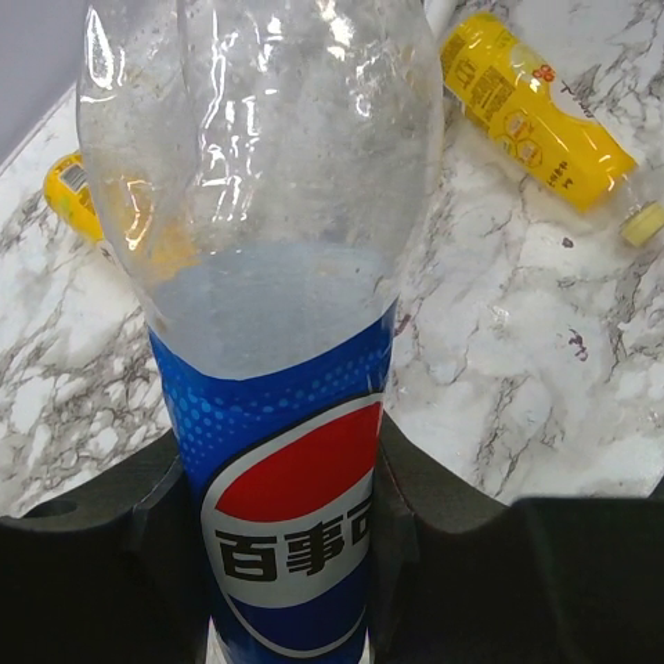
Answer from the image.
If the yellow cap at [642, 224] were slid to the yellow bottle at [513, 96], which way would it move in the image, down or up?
Up
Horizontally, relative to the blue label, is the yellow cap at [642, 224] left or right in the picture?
Right
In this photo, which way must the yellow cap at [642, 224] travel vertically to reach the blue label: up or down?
Down
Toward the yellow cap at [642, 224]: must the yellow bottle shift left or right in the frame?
Right
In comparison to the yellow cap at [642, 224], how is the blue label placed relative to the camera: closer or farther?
Closer
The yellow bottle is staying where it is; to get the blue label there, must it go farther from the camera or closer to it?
Farther
